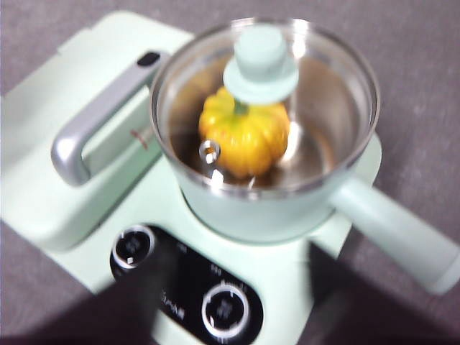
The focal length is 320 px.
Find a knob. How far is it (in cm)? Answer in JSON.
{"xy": [226, 305], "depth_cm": 22.2}
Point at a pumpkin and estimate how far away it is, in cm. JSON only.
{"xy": [251, 134], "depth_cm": 26.2}
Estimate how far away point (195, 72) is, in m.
0.271
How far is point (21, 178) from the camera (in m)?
0.273
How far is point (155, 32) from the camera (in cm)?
36.8
